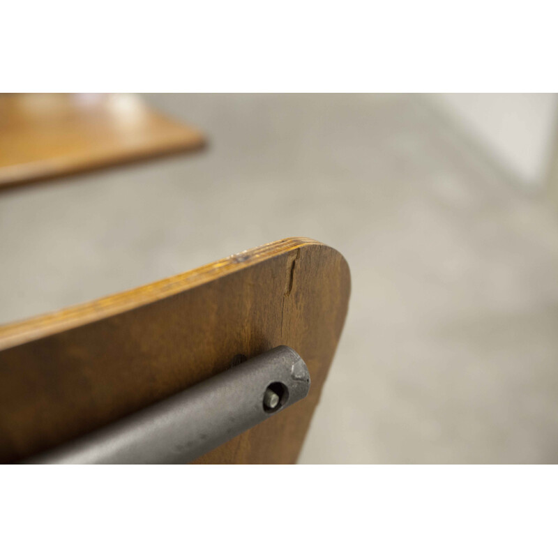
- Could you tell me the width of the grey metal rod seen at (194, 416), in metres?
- That'd be about 0.025 m.
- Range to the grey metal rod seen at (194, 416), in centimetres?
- Maybe 33.1 cm.
